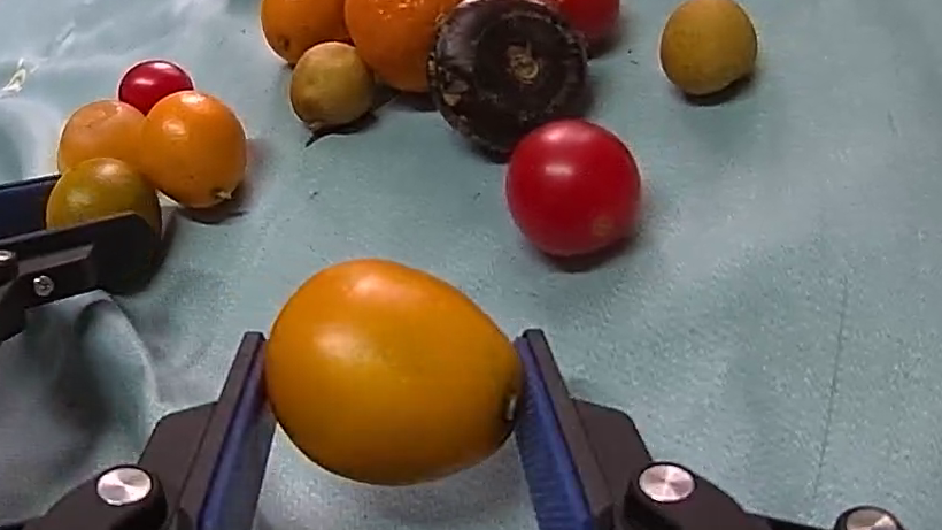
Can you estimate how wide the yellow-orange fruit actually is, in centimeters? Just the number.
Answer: 4.0
